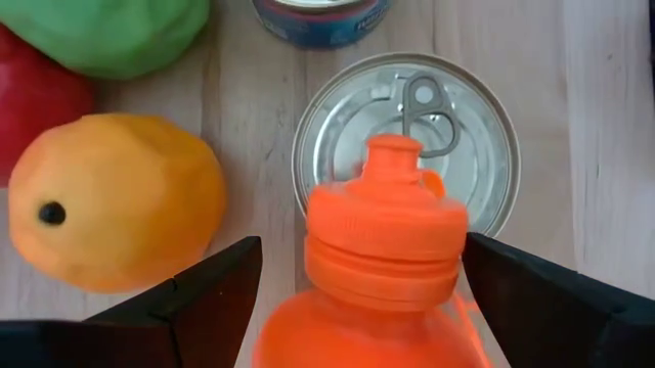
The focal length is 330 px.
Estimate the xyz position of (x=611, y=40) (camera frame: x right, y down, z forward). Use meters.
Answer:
(0.145, -0.076, 0.169)

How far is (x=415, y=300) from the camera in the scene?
85mm

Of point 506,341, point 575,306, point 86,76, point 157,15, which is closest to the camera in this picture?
point 575,306

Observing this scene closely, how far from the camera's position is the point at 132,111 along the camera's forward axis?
169 millimetres

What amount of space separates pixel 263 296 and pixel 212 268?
9.1cm

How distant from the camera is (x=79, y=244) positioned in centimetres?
9.7

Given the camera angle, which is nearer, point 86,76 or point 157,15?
point 157,15

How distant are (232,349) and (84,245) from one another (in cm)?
5.5

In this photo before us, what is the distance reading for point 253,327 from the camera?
162mm

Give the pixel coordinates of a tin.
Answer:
(405,129)

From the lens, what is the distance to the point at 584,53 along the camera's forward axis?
16.9 cm

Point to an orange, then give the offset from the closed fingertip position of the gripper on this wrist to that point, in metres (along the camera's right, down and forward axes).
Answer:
(113, 199), offset (-0.075, -0.015, -0.011)

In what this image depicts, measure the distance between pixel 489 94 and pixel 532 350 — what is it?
93mm

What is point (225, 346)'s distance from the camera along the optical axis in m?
0.080

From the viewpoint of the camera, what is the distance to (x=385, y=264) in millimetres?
85

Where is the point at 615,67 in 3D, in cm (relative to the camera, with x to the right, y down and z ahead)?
(14.6, -6.1, 16.8)

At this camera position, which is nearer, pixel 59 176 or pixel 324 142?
pixel 59 176

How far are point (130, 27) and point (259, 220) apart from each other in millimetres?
96

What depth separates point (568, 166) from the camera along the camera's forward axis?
0.543 ft
